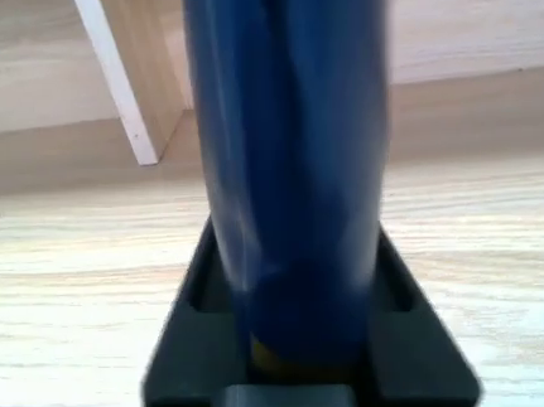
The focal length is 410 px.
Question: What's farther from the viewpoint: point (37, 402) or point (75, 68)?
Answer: point (75, 68)

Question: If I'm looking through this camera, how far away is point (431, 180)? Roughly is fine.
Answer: around 27 cm

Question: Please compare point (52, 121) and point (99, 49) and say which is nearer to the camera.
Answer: point (99, 49)

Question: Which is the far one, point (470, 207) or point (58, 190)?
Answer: point (58, 190)

